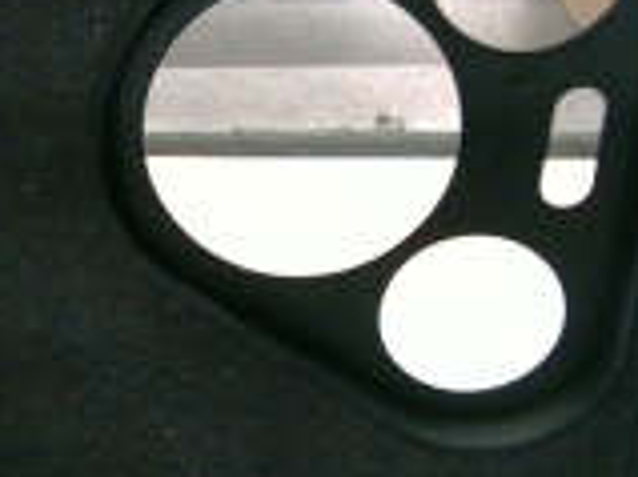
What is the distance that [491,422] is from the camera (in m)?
0.087

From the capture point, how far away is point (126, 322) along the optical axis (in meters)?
0.076

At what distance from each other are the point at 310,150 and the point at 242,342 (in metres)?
1.321

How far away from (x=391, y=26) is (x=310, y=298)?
1677 mm

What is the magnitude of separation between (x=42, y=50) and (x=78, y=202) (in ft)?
0.044

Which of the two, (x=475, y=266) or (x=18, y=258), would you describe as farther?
(x=475, y=266)

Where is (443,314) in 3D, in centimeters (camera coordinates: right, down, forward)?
(3.5, 2.2, 26.6)

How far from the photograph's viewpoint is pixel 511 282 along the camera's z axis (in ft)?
0.927

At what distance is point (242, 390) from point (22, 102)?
0.033m

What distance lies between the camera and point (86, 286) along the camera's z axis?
74mm

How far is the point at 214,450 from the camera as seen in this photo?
0.083 m

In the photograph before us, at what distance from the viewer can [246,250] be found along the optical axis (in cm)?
28.8

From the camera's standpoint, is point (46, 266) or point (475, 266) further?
point (475, 266)

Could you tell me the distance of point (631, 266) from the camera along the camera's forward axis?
0.266ft

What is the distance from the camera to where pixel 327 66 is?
5.193 feet

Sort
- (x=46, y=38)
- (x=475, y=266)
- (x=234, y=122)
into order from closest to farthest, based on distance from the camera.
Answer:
1. (x=46, y=38)
2. (x=475, y=266)
3. (x=234, y=122)

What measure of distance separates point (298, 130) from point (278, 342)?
1.364m

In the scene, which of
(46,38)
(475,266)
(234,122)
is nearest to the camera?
(46,38)

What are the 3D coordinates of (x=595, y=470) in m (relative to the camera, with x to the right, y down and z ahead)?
(0.025, 0.021, 0.088)

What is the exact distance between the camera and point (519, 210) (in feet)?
0.259

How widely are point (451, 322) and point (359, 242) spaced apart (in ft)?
0.157

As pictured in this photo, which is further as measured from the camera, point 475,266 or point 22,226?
point 475,266

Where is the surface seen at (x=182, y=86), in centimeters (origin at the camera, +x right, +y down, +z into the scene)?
(-24.2, -26.9, 151.3)
